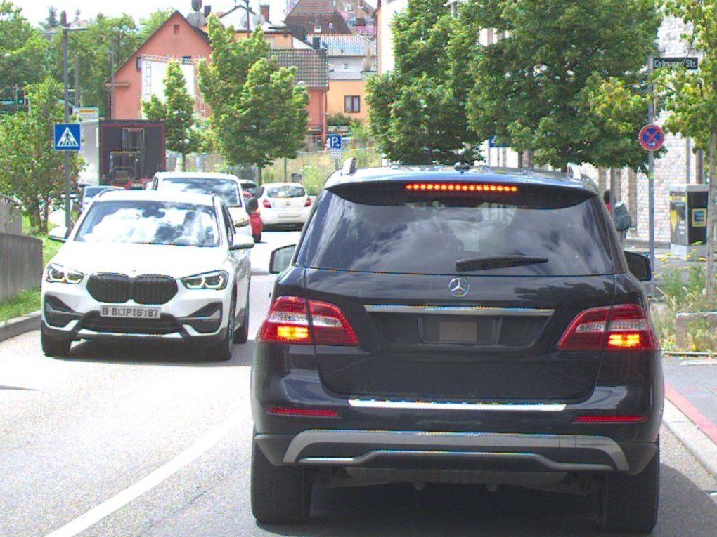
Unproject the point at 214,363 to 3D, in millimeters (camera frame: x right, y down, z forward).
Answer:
(-1351, 887, 22706)

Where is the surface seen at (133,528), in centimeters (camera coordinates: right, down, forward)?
(-107, 123, 1148)

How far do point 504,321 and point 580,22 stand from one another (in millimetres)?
28457

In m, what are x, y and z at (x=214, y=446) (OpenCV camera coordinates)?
(-0.91, 1.12, 15.22)

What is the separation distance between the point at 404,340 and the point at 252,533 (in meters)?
1.33

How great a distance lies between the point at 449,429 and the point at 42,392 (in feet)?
30.5

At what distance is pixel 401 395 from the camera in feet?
34.0

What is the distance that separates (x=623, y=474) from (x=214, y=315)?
12.9 m

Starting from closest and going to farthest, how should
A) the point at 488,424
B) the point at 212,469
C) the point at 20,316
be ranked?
1. the point at 488,424
2. the point at 212,469
3. the point at 20,316

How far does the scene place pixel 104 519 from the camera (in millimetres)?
11844

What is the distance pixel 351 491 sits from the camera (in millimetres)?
11187

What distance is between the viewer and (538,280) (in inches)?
408

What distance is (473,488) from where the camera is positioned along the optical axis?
10541 mm

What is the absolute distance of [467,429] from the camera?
1024 cm

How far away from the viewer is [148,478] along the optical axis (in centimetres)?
1344

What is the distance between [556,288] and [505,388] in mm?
477

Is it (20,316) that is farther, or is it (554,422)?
(20,316)

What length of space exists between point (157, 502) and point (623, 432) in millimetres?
3131

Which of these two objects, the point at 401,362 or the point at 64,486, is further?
the point at 64,486

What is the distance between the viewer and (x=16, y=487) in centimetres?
1296

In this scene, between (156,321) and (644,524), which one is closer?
(644,524)

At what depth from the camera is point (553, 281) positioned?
33.9 feet

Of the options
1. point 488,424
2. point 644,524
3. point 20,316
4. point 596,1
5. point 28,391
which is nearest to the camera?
point 488,424
